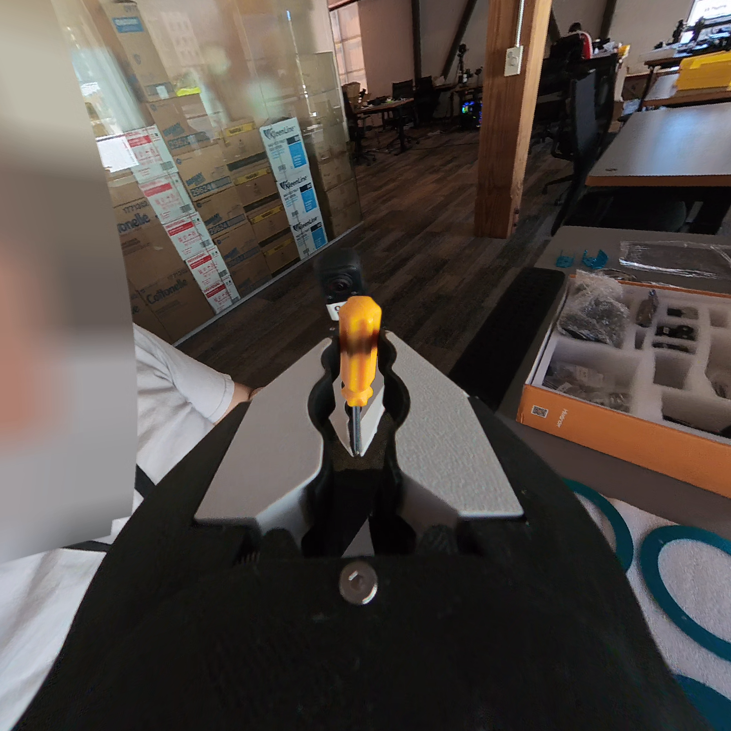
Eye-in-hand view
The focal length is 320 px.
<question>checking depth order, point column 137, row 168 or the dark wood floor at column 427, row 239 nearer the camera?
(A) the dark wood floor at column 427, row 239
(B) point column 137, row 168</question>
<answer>B</answer>
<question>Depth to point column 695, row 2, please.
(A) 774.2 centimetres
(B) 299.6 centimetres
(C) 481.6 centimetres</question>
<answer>C</answer>
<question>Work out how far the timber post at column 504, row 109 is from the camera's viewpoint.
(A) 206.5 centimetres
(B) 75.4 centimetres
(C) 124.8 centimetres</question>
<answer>A</answer>
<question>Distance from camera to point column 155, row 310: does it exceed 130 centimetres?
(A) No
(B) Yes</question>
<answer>B</answer>
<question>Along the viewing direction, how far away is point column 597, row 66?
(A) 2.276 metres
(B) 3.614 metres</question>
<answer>A</answer>
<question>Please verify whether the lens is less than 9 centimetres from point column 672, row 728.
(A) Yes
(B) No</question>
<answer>A</answer>
